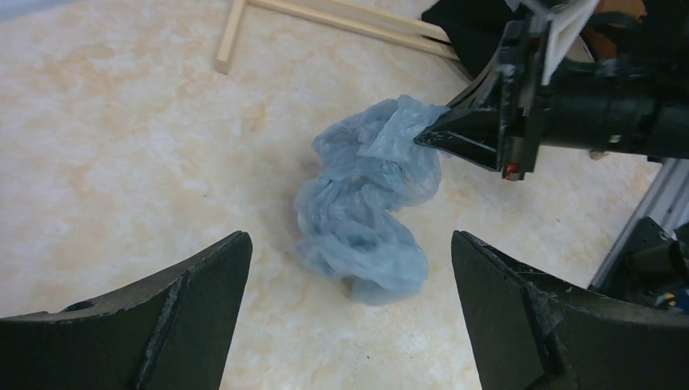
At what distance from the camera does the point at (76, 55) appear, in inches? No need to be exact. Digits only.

16

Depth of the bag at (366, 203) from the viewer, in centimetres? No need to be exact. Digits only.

32

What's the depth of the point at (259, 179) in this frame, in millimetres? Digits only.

406

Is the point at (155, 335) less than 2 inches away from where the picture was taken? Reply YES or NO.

NO.

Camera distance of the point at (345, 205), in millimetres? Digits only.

322

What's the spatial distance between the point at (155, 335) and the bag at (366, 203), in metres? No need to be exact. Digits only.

0.25

